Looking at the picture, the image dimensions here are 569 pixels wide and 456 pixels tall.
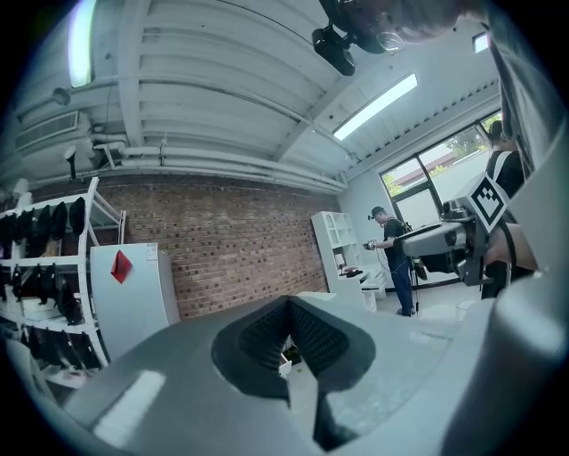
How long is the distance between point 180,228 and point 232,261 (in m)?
0.684

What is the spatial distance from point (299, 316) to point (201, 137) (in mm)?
2008

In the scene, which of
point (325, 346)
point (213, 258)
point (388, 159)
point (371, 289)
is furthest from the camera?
point (388, 159)

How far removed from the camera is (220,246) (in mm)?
1423

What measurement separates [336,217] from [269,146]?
1.641m

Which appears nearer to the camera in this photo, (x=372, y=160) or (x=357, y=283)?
(x=357, y=283)

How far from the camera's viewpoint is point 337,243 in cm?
213.6

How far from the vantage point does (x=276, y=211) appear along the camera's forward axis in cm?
200.3

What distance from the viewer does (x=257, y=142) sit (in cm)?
165.6

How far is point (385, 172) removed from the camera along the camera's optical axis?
2434mm

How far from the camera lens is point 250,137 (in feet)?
5.059

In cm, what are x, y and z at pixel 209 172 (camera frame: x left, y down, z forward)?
(90.9, -69.2, 140.8)

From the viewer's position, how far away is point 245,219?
1.690 meters

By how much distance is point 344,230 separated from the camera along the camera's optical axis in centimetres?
240.7

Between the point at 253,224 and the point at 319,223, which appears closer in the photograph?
the point at 253,224

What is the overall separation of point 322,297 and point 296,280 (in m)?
0.514

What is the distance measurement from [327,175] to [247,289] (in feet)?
8.980

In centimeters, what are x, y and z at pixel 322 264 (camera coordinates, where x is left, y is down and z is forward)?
(-63.8, 58.9, 222.6)

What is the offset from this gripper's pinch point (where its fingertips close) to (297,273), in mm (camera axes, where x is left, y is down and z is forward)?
(-168, 585, 1775)

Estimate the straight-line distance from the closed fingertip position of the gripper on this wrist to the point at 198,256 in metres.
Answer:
1.490

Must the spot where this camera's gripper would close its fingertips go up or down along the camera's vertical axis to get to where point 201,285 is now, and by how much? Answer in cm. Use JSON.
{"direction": "down", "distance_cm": 51.7}

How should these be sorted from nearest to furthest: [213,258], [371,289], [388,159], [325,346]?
[325,346]
[213,258]
[371,289]
[388,159]

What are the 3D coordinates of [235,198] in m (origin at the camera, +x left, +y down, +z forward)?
(0.665, -0.422, 1.689)

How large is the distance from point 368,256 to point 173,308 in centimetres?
311.6

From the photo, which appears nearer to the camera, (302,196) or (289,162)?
(289,162)

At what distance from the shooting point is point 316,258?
2.180m

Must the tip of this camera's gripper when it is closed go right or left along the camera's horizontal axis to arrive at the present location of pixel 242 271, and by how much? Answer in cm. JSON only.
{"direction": "left", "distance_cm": 50.7}
